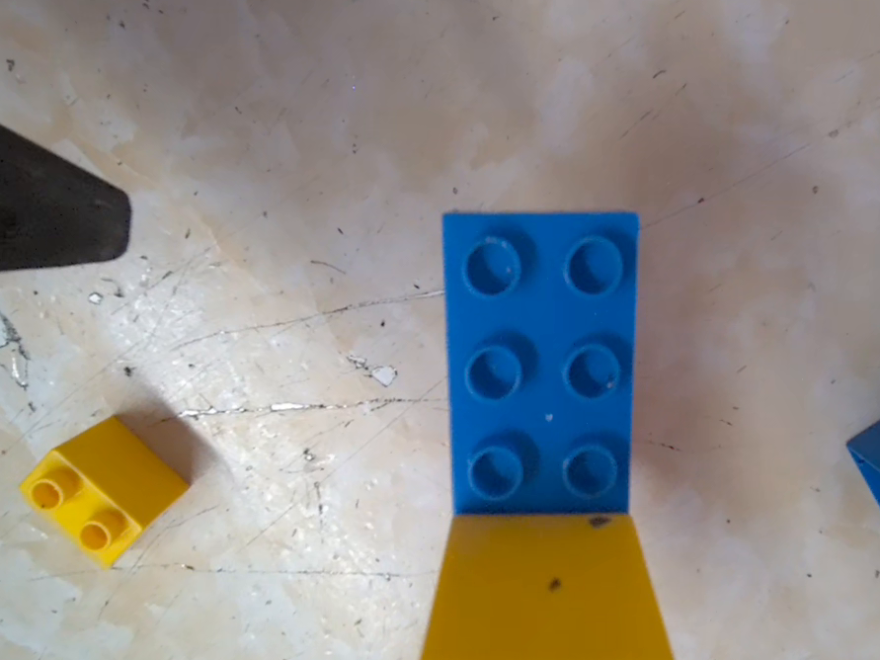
**Question:** Any idea how far the yellow lego brick at 548,618 is from the blue oblong brick at 538,361?
A) 63 millimetres
B) 39 millimetres
**Answer:** B)

**Question:** Out of the yellow lego brick at 548,618 and the blue oblong brick at 538,361, which one is the farther away?
A) the blue oblong brick
B) the yellow lego brick
**Answer:** A)

**Question:** Looking at the picture, what's the actual width of the blue oblong brick at 538,361?
A) 31 millimetres
B) 54 millimetres
**Answer:** A)

**Question:** How long is the blue oblong brick at 538,361, measured along its longest visible side?
A) 9 millimetres
B) 28 millimetres
C) 47 millimetres
D) 16 millimetres
**Answer:** C)

